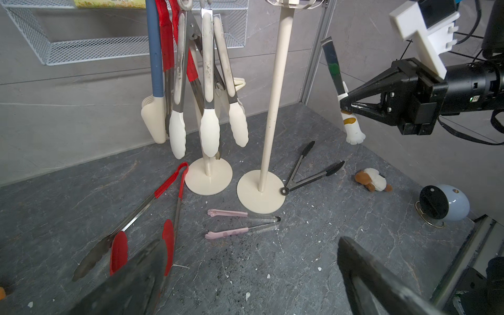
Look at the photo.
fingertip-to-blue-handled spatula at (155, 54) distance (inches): 12
